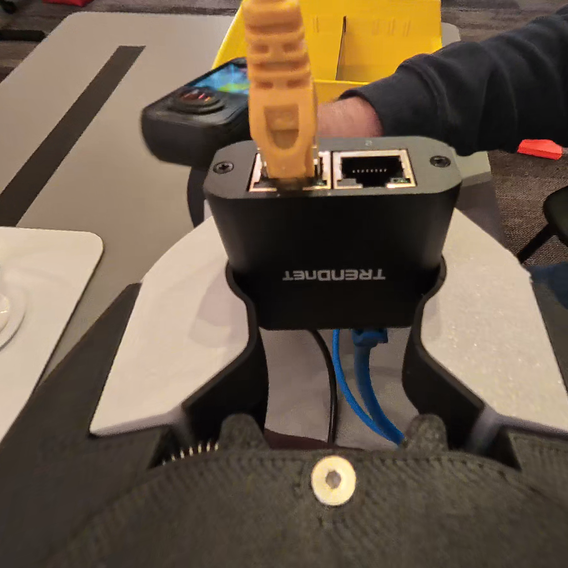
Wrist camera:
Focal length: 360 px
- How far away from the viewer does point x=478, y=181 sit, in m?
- About 0.406 m
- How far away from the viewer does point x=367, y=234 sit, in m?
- About 0.078 m
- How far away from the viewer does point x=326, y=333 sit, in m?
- About 0.355 m
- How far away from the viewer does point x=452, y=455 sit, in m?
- About 0.052 m
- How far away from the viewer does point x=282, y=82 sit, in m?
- About 0.061 m
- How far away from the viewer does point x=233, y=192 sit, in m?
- About 0.075 m
